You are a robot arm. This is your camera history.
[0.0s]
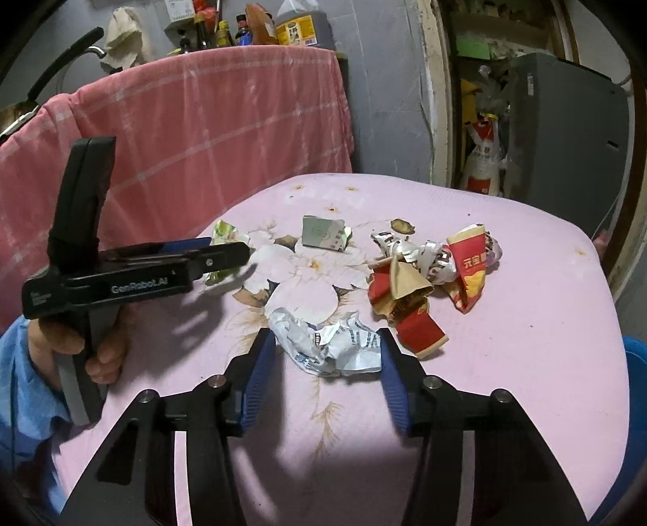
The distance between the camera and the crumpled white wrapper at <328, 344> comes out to 10.8 centimetres.
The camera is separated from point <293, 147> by 42.3 centimetres.
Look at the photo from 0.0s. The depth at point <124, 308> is 13.7 centimetres.
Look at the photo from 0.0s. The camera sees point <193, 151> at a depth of 26.9 centimetres.
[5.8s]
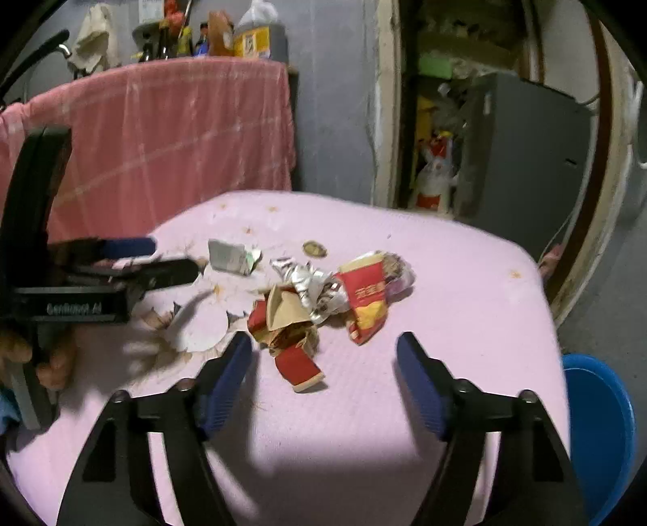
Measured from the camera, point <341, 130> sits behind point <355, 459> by 48.5 centimetres.
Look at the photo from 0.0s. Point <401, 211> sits 24.6 centimetres from the camera.
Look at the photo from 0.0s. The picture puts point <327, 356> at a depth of 10.6 centimetres.
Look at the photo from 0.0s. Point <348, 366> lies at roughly 10.6 centimetres from the camera.
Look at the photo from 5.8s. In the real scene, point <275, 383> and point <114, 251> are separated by 17.6 centimetres, point to point.
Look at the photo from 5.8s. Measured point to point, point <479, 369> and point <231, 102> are 50.2 centimetres apart.
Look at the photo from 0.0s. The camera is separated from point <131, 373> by 13.6 centimetres.
